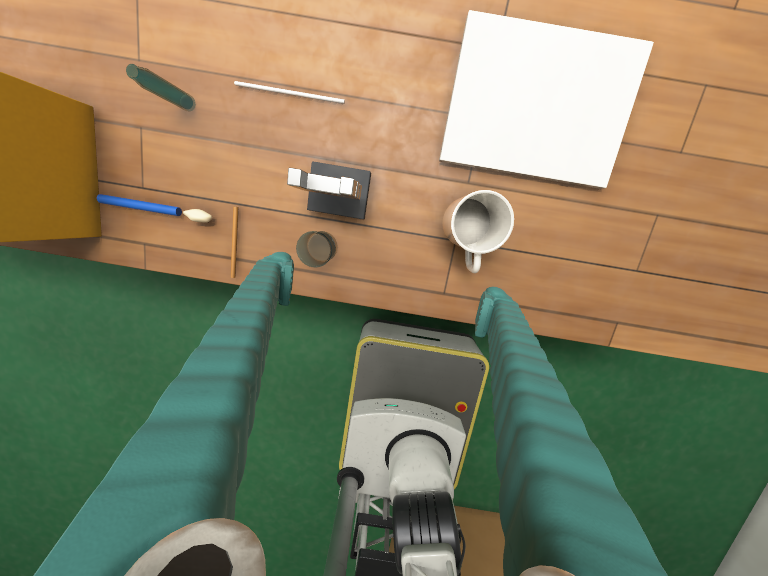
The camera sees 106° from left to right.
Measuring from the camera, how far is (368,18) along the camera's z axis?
44.8 cm

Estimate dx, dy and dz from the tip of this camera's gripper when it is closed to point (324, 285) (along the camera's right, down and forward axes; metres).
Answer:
(-0.115, -0.008, 0.245)

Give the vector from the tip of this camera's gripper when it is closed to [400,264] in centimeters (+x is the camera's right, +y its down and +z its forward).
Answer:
(2.8, -4.7, 23.1)

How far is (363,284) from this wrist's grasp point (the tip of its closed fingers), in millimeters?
245

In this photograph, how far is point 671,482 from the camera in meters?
1.53

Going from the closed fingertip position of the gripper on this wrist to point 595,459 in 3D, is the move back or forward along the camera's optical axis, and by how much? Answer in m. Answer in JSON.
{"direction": "back", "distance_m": 0.224}

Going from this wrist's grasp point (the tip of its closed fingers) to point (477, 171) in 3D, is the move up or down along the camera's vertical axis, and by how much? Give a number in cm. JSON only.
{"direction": "up", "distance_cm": 20.2}

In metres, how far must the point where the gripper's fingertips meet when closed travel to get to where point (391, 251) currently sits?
0.24

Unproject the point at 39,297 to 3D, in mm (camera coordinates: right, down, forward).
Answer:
(-1671, 46, 1403)

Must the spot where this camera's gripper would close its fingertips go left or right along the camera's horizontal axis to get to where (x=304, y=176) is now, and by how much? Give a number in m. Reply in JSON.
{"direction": "left", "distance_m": 0.108}

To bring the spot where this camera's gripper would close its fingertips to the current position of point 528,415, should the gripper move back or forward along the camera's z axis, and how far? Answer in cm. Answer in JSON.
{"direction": "back", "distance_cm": 20.6}

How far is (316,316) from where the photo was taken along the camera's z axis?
137.9cm

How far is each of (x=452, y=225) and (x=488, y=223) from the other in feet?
0.40

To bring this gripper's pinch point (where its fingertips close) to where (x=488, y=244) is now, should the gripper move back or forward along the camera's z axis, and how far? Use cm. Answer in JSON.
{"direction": "forward", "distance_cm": 15.5}

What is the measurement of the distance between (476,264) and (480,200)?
0.12 m

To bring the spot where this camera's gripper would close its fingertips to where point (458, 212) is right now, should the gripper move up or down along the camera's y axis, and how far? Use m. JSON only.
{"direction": "up", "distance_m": 0.135}

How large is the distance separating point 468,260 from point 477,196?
105 mm

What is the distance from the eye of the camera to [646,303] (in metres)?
0.54

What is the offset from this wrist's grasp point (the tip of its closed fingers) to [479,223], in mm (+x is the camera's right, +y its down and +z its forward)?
(165, -116, 204)

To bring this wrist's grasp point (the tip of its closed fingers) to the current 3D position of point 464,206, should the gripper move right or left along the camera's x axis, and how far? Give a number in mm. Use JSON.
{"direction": "right", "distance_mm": 137}
